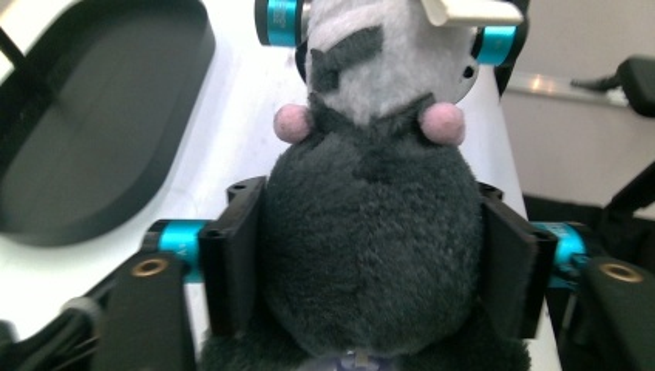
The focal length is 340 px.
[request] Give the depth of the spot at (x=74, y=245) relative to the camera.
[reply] 25.2 centimetres.
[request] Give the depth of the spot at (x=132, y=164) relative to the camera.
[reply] 28.7 centimetres.
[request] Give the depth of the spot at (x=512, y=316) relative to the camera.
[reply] 6.6 centimetres.
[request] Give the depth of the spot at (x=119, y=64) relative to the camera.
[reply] 34.8 centimetres.
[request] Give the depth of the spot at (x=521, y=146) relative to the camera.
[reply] 98.5 centimetres.
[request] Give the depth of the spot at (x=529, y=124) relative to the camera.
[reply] 102.2 centimetres.
